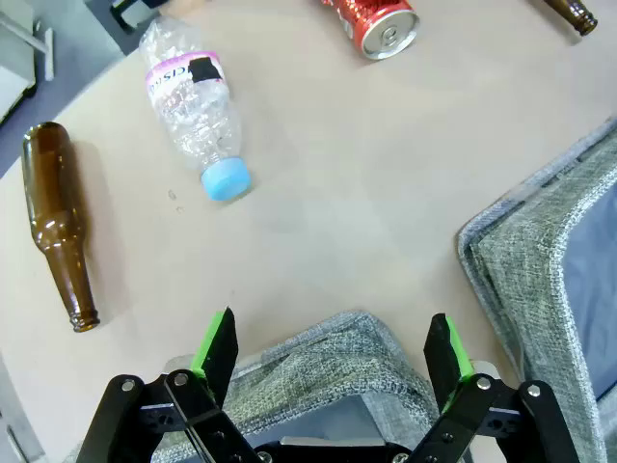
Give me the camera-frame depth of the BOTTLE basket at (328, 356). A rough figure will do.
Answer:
Roughly 17 centimetres.
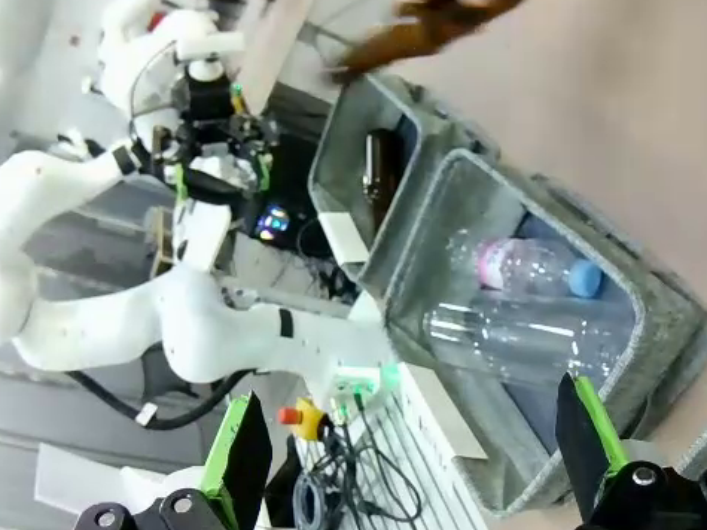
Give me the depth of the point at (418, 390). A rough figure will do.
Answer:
Roughly 52 centimetres.
